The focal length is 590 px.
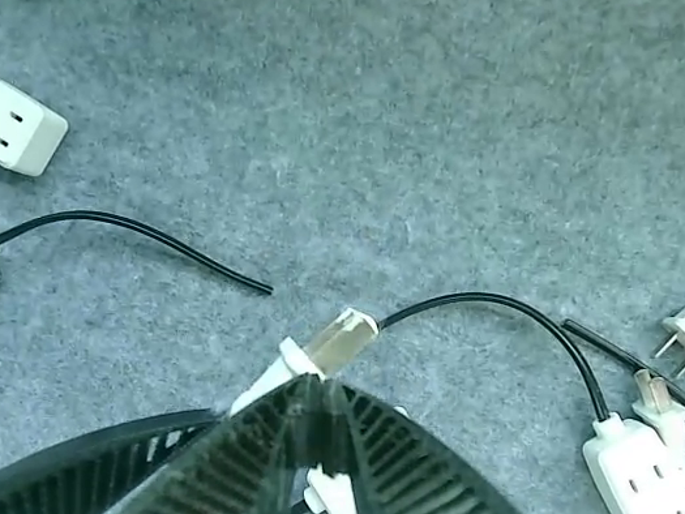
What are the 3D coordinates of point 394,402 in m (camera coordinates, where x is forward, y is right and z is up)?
(0.257, 0.023, -0.064)

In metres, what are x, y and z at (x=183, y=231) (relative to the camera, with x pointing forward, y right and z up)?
(0.263, -0.070, 0.011)

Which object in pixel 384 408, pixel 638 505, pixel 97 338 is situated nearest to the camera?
pixel 384 408

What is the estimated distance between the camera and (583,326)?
252mm

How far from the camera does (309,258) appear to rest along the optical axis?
0.260 m

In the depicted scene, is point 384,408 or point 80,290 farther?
point 80,290

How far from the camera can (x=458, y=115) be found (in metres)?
0.258

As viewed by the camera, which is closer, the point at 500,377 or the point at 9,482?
the point at 9,482

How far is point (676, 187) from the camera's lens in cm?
25.3

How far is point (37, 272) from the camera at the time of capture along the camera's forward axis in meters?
0.266

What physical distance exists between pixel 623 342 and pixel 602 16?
14.2 cm

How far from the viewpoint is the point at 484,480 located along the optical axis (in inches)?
3.61

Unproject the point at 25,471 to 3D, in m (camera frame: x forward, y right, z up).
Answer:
(0.125, -0.066, -0.045)

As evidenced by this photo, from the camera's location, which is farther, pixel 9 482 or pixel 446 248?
pixel 446 248

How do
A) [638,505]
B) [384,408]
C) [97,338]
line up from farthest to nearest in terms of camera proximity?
[97,338], [638,505], [384,408]

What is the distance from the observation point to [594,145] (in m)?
0.255

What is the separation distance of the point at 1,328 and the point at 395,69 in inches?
8.13

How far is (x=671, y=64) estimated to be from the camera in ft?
0.832

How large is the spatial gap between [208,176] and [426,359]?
4.92 inches

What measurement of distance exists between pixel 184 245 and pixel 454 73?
13.9 centimetres

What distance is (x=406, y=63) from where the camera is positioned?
26.0 centimetres

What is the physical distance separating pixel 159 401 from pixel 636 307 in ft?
0.700

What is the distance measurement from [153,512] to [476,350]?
0.192 metres
